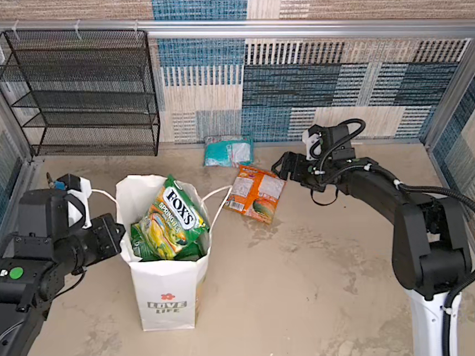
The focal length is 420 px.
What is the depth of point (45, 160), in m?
1.215
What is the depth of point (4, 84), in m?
1.095
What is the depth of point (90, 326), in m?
0.894
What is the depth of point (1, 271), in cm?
49.5
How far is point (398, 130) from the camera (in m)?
1.267
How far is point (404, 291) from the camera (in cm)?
63.5
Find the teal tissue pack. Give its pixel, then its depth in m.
(216, 153), 1.188 m
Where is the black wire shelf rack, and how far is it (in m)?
(72, 92), 1.125 m
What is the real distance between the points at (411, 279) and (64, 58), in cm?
91.6
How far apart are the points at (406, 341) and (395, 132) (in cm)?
64.4
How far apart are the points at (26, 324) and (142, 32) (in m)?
0.690
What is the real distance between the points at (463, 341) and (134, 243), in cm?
71.9
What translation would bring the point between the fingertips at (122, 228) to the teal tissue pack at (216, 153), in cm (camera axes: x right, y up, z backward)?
17.2, 17.0, -43.6
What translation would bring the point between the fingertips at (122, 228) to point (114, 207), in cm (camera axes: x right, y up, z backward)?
-1.8, 3.8, -1.3
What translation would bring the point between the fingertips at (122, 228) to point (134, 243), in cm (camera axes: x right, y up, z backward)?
0.2, -4.1, -10.3
